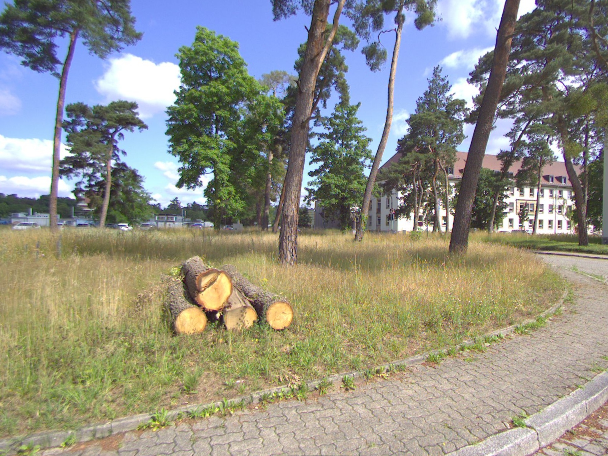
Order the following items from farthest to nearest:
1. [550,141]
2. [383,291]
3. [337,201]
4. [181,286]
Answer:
[337,201]
[550,141]
[383,291]
[181,286]

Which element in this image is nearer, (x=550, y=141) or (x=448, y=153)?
(x=550, y=141)

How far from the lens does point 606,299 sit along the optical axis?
7559 millimetres

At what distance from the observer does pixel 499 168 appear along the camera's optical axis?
35.4 m

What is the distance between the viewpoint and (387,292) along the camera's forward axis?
6.10 meters

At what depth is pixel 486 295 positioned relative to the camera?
6266 millimetres

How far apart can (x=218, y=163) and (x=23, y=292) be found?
2822 centimetres

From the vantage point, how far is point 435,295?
558 centimetres

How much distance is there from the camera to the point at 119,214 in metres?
58.3

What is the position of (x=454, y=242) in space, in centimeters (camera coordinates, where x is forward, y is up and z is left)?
(1228, -47, -505)

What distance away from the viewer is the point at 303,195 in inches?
1558

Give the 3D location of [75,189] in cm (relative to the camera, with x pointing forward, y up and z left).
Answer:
(3837, 363, 2255)

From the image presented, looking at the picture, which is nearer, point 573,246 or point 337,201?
point 573,246

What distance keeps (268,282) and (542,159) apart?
6669cm

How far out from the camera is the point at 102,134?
1485 inches

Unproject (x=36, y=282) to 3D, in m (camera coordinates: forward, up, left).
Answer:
(4.96, -0.67, 3.40)

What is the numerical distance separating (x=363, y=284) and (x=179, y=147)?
29625 mm

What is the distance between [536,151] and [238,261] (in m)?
64.7

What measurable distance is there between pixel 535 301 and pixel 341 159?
3078 cm

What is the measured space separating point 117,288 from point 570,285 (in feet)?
33.0

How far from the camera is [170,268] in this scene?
6.81 meters

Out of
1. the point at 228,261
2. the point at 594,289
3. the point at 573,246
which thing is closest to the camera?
the point at 228,261

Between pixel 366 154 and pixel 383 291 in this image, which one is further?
pixel 366 154
